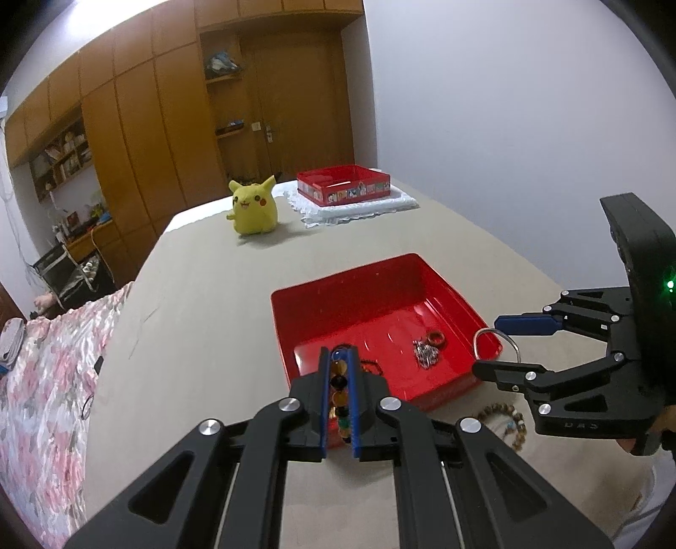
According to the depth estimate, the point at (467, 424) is 6.4cm from the camera.
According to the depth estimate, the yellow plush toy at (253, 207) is 61.5cm from the camera.
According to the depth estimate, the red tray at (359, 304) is 43.1cm from the camera.
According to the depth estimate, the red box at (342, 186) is 70.8cm from the camera.
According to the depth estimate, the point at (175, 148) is 148.3cm from the camera.
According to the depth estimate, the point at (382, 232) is 63.6cm from the camera.
